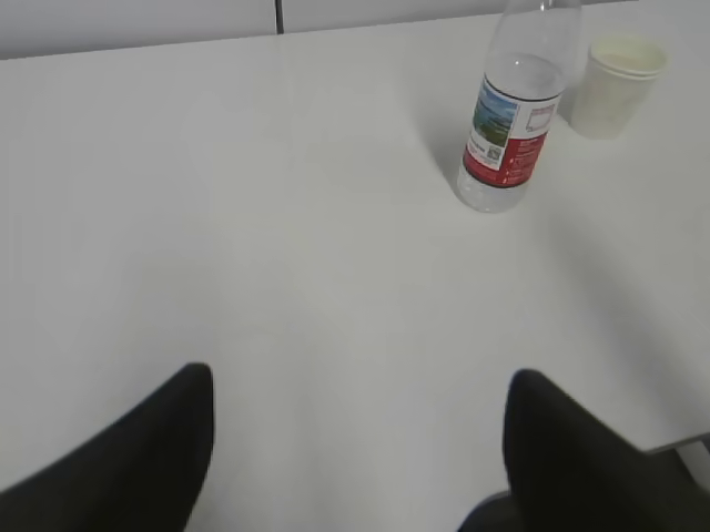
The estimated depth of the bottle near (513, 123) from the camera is 41 centimeters.
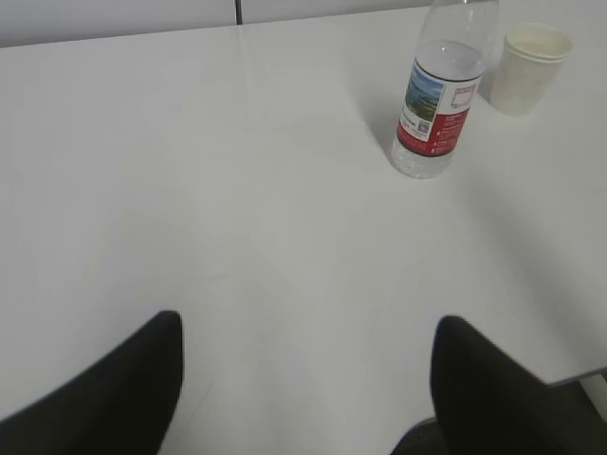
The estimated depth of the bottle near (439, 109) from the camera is 41 centimeters.
